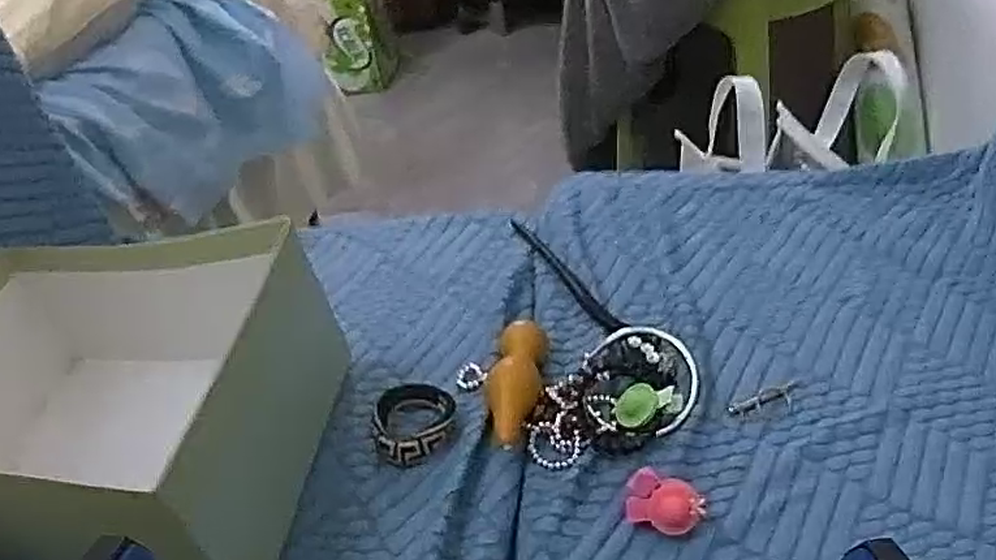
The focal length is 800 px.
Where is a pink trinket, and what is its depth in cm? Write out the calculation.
Pixel: (664, 502)
Edges: (625, 492), (703, 518)
Span in the image = √((703 - 625)² + (518 - 492)²) = 82 px
Physical span ≈ 3.9 cm
Depth = focal length · physical span / span in the image = 800 · 3.9 / 82 = 38.0 cm
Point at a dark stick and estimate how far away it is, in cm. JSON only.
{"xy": [565, 276], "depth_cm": 49.3}
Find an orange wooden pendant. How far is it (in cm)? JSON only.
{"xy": [514, 391], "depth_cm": 41.0}
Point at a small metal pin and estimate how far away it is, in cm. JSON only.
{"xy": [763, 400], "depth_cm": 41.2}
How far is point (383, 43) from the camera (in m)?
1.685
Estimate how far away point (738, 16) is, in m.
0.814
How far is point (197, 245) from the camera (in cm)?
42.4
